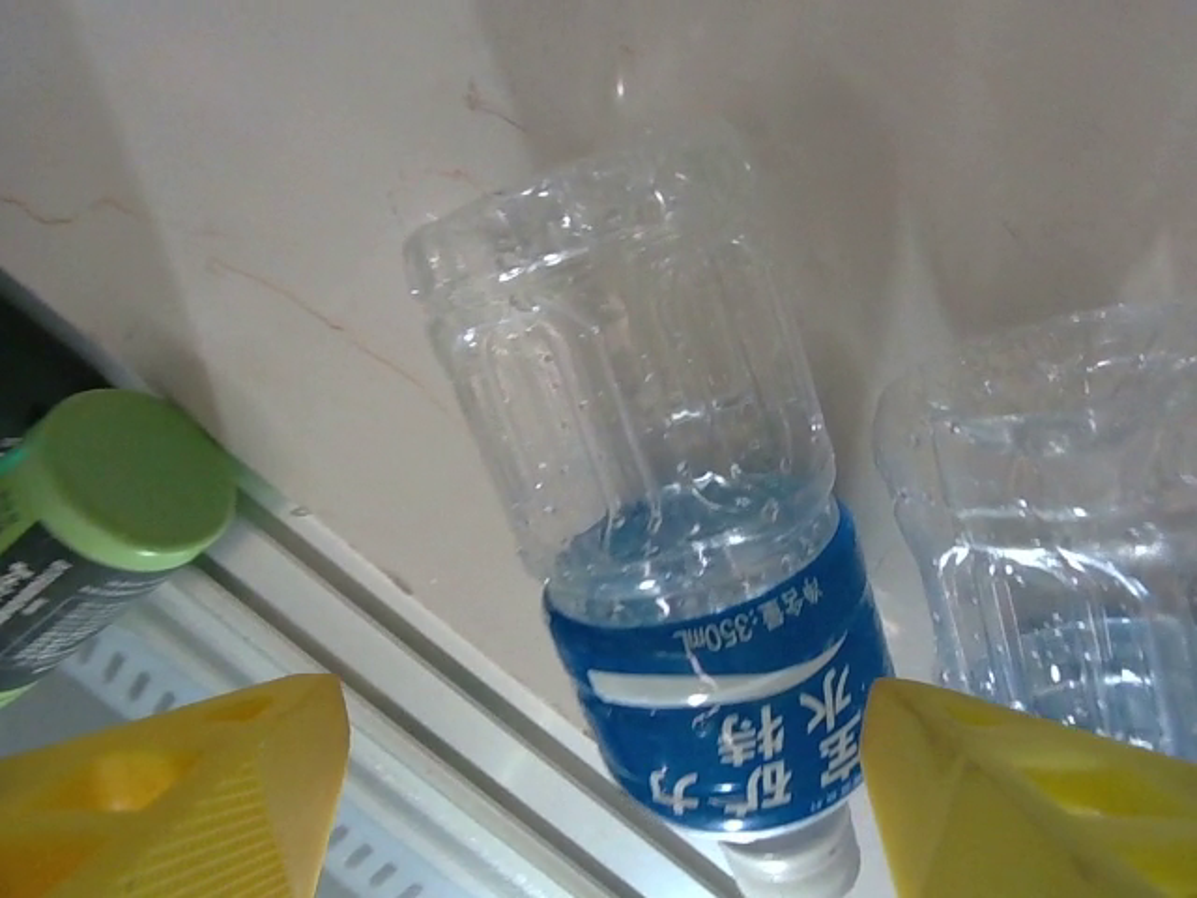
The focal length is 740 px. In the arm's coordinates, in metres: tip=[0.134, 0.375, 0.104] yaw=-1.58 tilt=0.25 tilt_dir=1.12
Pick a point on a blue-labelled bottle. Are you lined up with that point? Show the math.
Blue-labelled bottle: at (745, 700)
Where the gripper would land: (645, 590)
Offset right in the picture ≈ 0.018 m
Offset up in the picture ≈ -0.017 m
Picture right, in the arm's axes = (cos(yaw), sin(yaw)) = (cos(-1.58), sin(-1.58)) = (-0.009, -1.000)
Picture up, in the arm's axes = (-sin(yaw), cos(yaw)) = (1.000, -0.009)
Move = offset right * picture right + offset up * picture up = 0.018 * (-0.009, -1.000) + (-0.017) * (1.000, -0.009) = (-0.017, -0.018) m
New position = tip + move = (0.134, 0.375) + (-0.017, -0.018) = (0.117, 0.357) m
Distance to move = sqrt((-0.017)^2 + (-0.018)^2) = 0.025 m
Lined up (within 0.02 m)? 0.025 >= 0.02, so no
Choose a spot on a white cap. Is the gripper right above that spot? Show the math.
White cap: at (808, 861)
Where the gripper would land: (645, 590)
Offset right in the picture ≈ 0.035 m
Offset up in the picture ≈ -0.070 m
Picture right, in the arm's axes = (cos(yaw), sin(yaw)) = (cos(-1.58), sin(-1.58)) = (-0.009, -1.000)
Picture up, in the arm's axes = (-sin(yaw), cos(yaw)) = (1.000, -0.009)
Move = offset right * picture right + offset up * picture up = 0.035 * (-0.009, -1.000) + (-0.070) * (1.000, -0.009) = (-0.070, -0.034) m
New position = tip + move = (0.134, 0.375) + (-0.070, -0.034) = (0.064, 0.341) m
Distance to move = sqrt((-0.070)^2 + (-0.034)^2) = 0.078 m
Lined up (within 0.02 m)? 0.078 >= 0.02, so no
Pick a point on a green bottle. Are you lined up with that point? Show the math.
Green bottle: at (118, 491)
Where the gripper would land: (645, 590)
Offset right in the picture ≈ -0.132 m
Offset up in the picture ≈ -0.007 m (measured parallel to the ground, though from here the point appears above the landing spot)
Picture right, in the arm's axes = (cos(yaw), sin(yaw)) = (cos(-1.58), sin(-1.58)) = (-0.009, -1.000)
Picture up, in the arm's axes = (-sin(yaw), cos(yaw)) = (1.000, -0.009)
Move = offset right * picture right + offset up * picture up = -0.132 * (-0.009, -1.000) + (-0.007) * (1.000, -0.009) = (-0.006, 0.132) m
New position = tip + move = (0.134, 0.375) + (-0.006, 0.132) = (0.128, 0.507) m
Distance to move = sqrt((-0.006)^2 + 0.132^2) = 0.132 m
Lined up (within 0.02 m)? 0.132 >= 0.02, so no
